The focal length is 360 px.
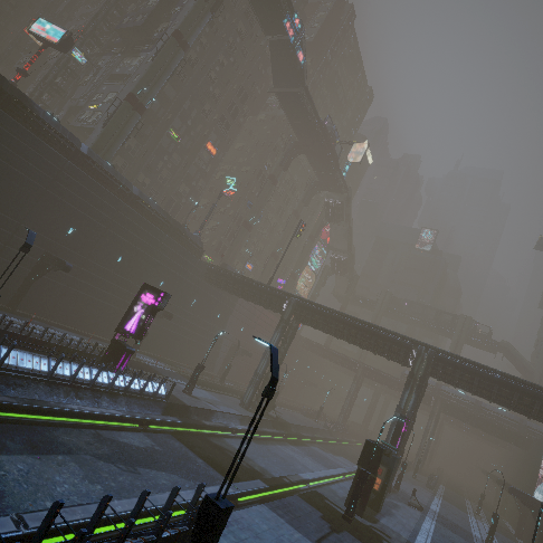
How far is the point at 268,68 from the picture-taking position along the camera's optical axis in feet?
195

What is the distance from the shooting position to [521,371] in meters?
68.9

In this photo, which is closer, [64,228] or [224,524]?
[224,524]

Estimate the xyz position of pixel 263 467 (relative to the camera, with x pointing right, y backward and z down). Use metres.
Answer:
(-0.54, -24.38, 12.96)

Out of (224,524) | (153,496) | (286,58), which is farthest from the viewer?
(286,58)

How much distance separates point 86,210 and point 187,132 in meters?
22.8

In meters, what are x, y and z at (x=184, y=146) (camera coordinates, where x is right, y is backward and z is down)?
(-12.30, -50.43, -17.87)

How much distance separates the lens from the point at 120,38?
4801 centimetres

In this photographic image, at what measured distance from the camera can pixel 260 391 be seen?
36.9 metres

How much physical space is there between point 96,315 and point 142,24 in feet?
119

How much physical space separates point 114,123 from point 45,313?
61.6 feet

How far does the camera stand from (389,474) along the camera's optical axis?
76.5 feet

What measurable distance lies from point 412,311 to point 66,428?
74.4 m

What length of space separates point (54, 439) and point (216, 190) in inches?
2064

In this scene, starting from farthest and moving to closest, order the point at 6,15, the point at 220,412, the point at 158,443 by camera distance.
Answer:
1. the point at 6,15
2. the point at 220,412
3. the point at 158,443

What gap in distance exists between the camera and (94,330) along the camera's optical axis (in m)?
34.8

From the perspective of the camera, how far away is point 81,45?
154 ft

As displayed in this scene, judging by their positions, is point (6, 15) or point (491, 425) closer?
point (491, 425)

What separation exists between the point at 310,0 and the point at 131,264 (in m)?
70.7

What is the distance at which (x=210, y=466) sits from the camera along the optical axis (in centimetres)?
1992

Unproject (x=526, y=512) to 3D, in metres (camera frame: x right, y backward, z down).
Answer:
(29.62, -42.12, 27.78)

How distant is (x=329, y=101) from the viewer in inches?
3039
